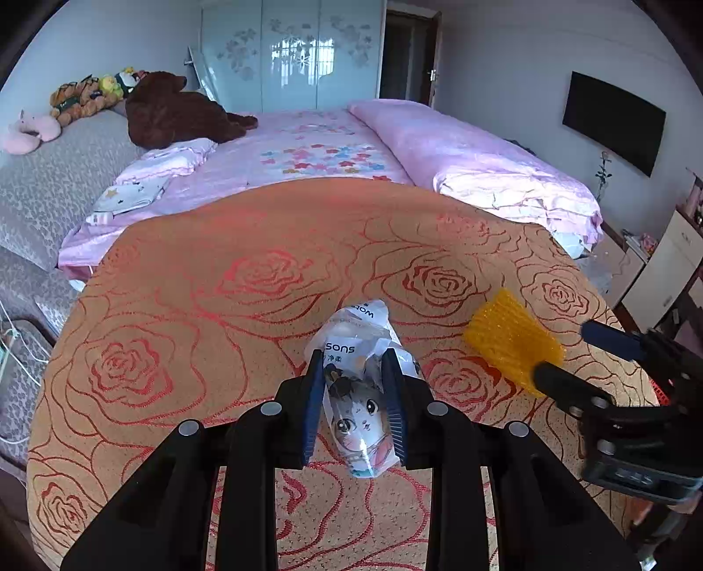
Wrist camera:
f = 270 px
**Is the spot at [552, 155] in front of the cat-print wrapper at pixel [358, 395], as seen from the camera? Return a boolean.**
false

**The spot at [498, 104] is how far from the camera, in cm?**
207.1 cm

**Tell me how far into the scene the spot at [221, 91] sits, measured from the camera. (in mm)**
2373 mm

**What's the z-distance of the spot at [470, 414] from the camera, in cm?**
14.3 cm

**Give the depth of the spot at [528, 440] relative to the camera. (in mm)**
56 mm

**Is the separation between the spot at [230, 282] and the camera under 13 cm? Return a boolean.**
false

